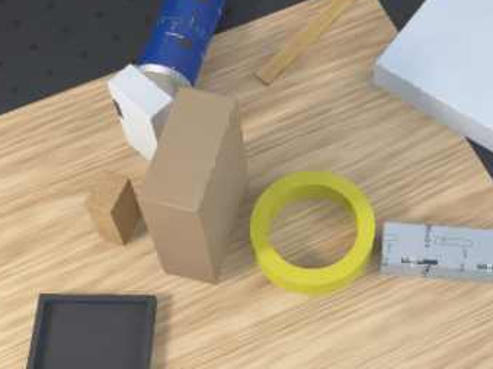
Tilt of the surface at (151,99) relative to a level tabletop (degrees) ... 0
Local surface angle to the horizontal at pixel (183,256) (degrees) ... 90
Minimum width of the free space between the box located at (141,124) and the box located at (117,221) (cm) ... 4.0
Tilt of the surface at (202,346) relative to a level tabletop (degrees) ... 0
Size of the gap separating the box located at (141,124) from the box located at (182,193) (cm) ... 1.8
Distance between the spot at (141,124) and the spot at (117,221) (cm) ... 8.1
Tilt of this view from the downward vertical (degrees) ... 27
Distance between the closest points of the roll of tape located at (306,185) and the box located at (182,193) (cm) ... 1.5
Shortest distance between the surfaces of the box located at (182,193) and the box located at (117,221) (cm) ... 3.5
